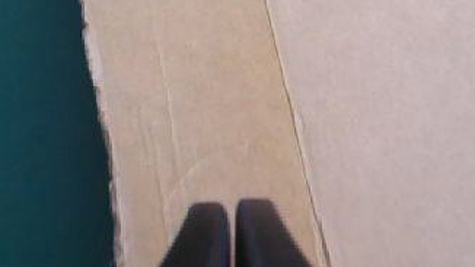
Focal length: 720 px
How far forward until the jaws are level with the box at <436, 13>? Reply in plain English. Ignoring sideways offset, the box at <436, 13> is ahead of the fingertips along the gripper's pointing direction by 8.8 inches.
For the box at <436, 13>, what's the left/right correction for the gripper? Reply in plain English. Lining my fingers up with the box at <436, 13> takes a sideways move of 3.9 inches to the right.
